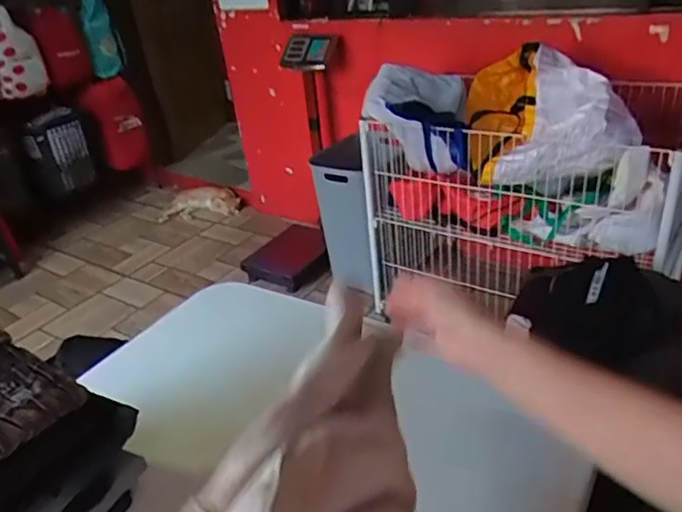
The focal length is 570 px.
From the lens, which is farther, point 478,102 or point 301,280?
point 301,280

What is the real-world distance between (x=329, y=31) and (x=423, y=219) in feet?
2.855

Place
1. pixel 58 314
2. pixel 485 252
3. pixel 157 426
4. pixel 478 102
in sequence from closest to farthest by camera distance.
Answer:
pixel 157 426
pixel 478 102
pixel 485 252
pixel 58 314

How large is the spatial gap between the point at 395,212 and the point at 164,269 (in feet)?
4.171

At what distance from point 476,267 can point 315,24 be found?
1121 millimetres

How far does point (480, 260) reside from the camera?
2.153 m

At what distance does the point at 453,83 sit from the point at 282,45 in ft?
3.034

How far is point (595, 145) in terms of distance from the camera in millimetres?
1611

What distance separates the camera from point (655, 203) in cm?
147.7

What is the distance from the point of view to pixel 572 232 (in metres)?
1.637

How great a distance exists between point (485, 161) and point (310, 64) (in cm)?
92.8

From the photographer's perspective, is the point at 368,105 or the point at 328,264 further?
the point at 328,264

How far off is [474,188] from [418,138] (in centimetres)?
22.1

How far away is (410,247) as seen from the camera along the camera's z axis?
204.2 centimetres

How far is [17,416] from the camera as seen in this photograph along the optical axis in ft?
1.802

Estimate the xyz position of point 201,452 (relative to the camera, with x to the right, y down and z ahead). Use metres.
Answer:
(-0.218, 0.307, 0.886)

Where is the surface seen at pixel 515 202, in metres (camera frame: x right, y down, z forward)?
(0.510, -0.156, 1.654)

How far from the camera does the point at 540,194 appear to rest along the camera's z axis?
1.708 metres

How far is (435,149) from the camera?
5.277ft

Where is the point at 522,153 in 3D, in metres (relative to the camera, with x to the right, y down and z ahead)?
(0.511, -0.289, 1.600)

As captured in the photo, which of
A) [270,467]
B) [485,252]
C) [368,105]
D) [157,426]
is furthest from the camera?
[485,252]

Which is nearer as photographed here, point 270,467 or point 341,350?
point 270,467

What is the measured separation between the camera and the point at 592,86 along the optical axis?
165.3 centimetres
